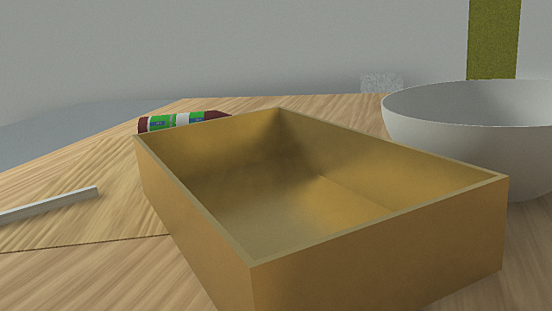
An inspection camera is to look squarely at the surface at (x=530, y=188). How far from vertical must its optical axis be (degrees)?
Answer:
47 degrees.
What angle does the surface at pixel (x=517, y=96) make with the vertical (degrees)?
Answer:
16 degrees.
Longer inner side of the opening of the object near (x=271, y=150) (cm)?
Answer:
33.5 cm.
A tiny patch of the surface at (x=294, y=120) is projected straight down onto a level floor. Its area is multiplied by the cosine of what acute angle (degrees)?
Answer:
90 degrees.
